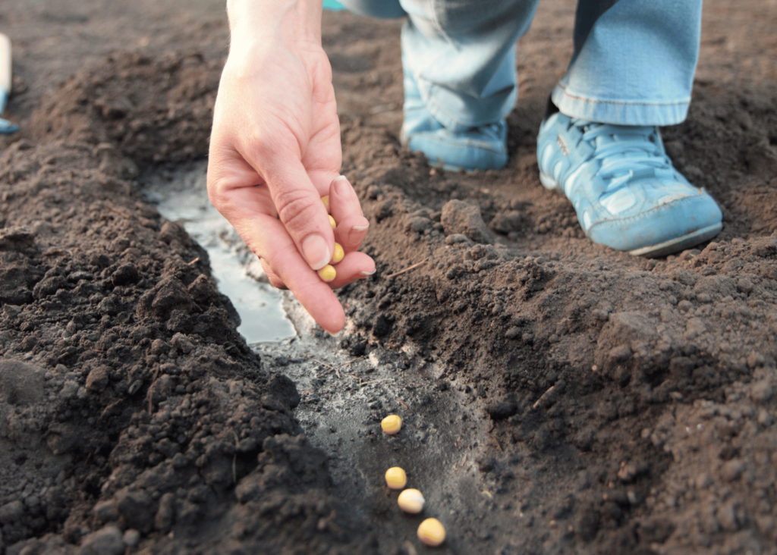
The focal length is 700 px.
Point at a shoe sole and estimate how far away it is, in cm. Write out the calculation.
Position in the image: (659, 246)
Edges: (539, 181), (709, 239)
Apparent size = √((709 - 539)² + (239 - 181)²) = 180 px
Real size ≈ 16.8 cm
Distance = focal length × real size / apparent size = 700 × 16.8 / 180 = 65.3 cm
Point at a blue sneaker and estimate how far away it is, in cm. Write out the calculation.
Position in the image: (624, 186)
Edges: (540, 132), (708, 239)
Apparent size = √((708 - 540)² + (239 - 132)²) = 199 px
Real size ≈ 19.9 cm
Distance = focal length × real size / apparent size = 700 × 19.9 / 199 = 70.0 cm
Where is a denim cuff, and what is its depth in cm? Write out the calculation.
Position in the image: (619, 109)
Edges: (554, 103), (686, 116)
Apparent size = √((686 - 554)² + (116 - 103)²) = 133 px
Real size ≈ 13.4 cm
Distance = focal length × real size / apparent size = 700 × 13.4 / 133 = 70.5 cm
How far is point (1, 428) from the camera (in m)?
0.512
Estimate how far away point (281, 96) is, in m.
0.546
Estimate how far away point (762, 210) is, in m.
0.694
